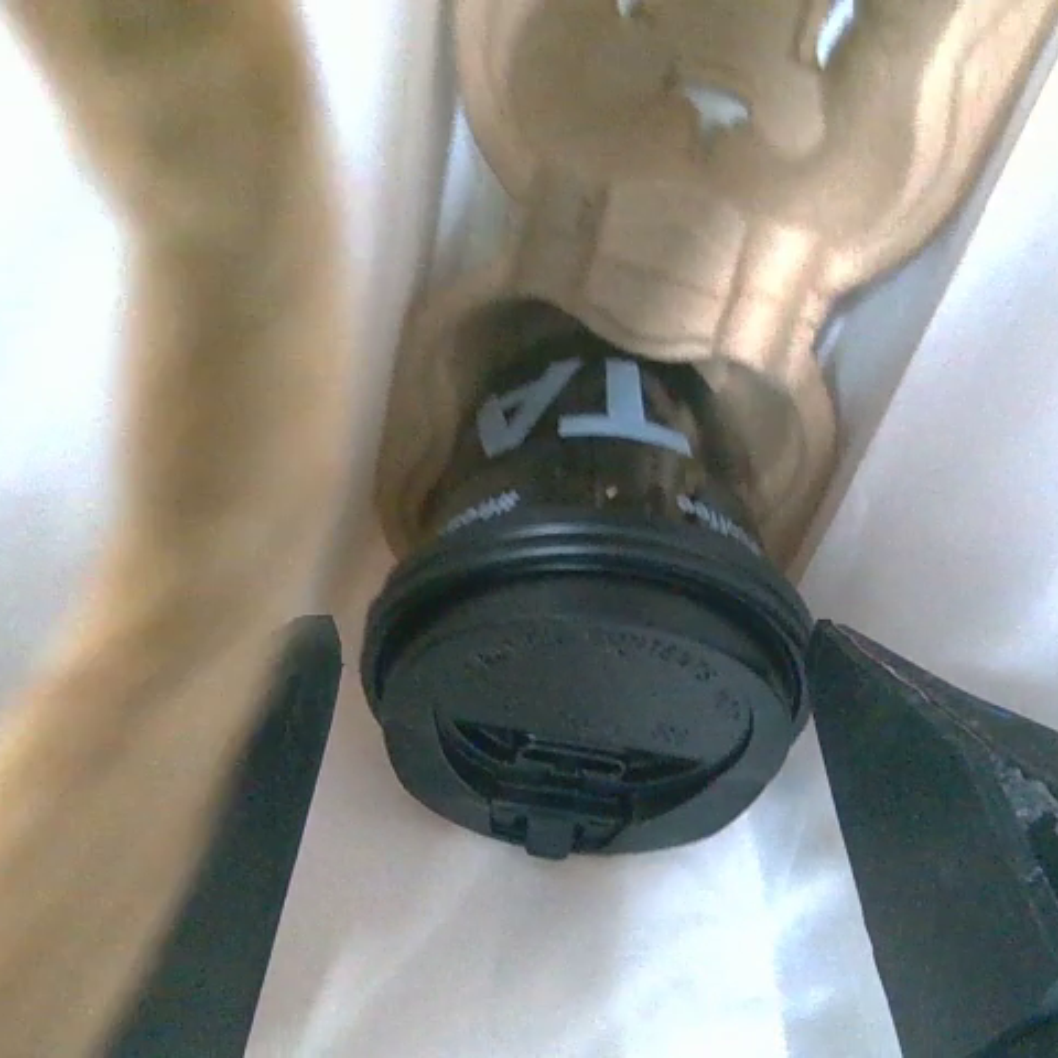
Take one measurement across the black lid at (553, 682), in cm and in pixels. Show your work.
True span ≈ 6.9 cm
Edges: (361, 673), (804, 695)
Span in pixels = sqrt((804 - 361)^2 + (695 - 673)^2) = 444 px
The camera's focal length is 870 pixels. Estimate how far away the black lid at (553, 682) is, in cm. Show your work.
Depth = focal length * true span / span in pixels = 870 * 6.9 / 444 = 13.5 cm
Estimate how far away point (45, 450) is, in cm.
18.7
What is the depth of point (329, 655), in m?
0.147
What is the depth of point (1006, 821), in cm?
8.2
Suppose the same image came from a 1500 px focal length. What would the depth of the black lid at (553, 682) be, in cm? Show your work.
Depth = focal length * true span / span in pixels = 1500 * 6.9 / 444 = 23.3 cm
